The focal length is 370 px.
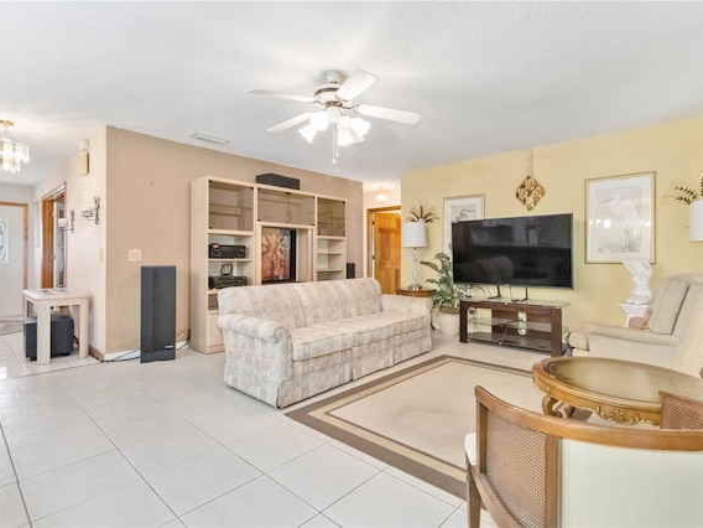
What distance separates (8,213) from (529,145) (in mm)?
8998

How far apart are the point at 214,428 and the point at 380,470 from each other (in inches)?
45.5

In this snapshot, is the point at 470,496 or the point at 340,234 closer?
the point at 470,496

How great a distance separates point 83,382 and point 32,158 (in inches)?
145

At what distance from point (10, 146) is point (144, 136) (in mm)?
1286

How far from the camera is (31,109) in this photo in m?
3.49

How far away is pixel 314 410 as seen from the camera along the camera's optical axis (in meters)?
2.69

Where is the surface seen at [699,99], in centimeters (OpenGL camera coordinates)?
(311, 146, -327)

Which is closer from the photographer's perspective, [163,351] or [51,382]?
[51,382]

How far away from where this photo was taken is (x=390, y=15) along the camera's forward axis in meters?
2.12

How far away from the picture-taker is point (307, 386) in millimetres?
2894

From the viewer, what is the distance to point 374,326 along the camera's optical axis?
3.54m

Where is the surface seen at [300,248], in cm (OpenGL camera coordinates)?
(-78, 24, -558)

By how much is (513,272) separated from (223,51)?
3917 millimetres

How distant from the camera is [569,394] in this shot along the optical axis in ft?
5.83

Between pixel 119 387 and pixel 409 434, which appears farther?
pixel 119 387

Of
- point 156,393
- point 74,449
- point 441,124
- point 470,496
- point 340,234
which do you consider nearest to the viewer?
point 470,496

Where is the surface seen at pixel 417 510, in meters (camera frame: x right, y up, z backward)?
(0.30, -1.10, -1.64)

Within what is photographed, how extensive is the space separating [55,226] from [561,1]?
297 inches

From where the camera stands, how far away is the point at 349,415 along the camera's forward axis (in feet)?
8.54

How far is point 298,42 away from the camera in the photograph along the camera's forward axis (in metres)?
2.39

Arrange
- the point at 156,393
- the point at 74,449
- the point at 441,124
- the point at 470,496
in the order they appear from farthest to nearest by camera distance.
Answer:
the point at 441,124
the point at 156,393
the point at 74,449
the point at 470,496

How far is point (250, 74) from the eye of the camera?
283cm
